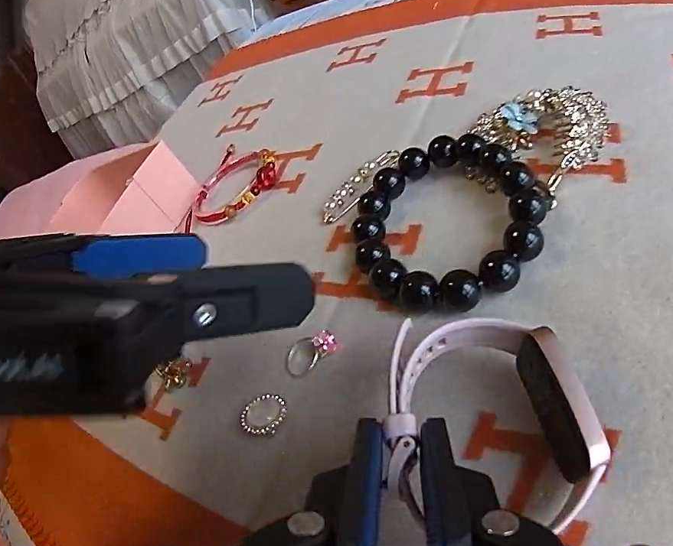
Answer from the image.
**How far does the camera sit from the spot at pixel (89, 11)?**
1.434 m

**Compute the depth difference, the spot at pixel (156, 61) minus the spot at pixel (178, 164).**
1.073 m

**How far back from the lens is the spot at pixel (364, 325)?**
0.184 m

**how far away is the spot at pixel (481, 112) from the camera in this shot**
0.237 m

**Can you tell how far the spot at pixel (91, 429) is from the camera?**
0.230 m

